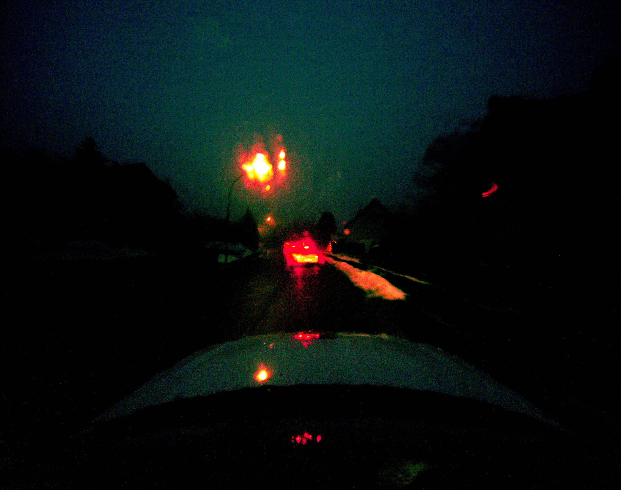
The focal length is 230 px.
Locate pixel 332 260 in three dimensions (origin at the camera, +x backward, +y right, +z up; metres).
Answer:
(-19.39, 1.47, -1.39)

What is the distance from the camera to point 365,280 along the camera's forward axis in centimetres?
854

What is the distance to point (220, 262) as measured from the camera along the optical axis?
1793 cm

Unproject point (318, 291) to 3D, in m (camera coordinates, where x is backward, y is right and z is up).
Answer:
(-7.36, 0.12, -1.50)

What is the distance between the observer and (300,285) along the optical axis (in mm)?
8741

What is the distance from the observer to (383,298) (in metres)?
6.62

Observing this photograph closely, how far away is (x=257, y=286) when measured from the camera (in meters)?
8.57

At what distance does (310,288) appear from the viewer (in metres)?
8.03

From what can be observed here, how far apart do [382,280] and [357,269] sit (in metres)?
3.96

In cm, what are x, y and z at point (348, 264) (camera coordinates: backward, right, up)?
(-1404, 203, -124)

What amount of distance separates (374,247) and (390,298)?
8.75m

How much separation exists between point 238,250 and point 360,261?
16974 millimetres

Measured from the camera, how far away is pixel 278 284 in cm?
896

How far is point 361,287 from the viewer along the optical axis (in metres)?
8.02

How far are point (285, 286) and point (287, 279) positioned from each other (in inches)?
62.0

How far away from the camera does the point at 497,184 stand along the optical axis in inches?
471

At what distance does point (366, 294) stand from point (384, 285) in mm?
598
